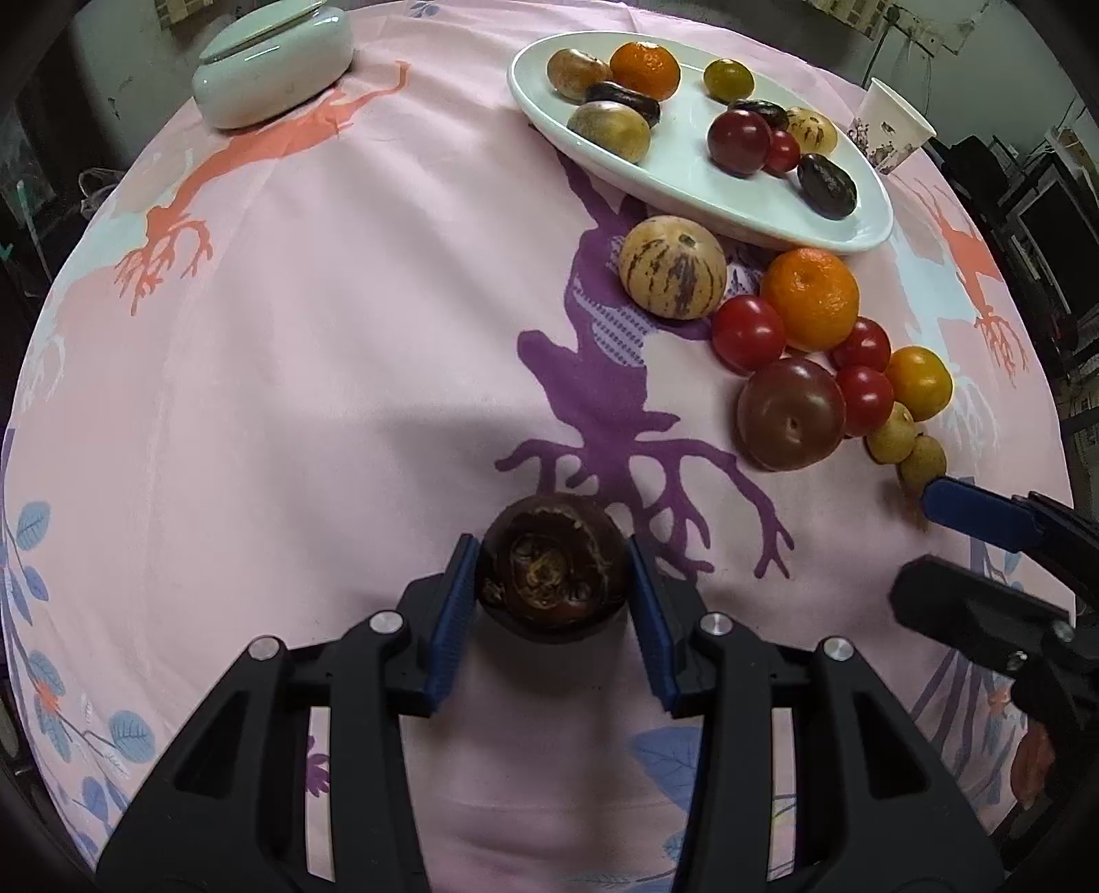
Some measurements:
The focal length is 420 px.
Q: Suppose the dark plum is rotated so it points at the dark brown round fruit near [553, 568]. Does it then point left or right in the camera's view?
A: left
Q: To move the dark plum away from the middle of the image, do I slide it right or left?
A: right
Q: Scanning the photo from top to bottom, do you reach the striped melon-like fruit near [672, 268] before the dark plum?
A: yes
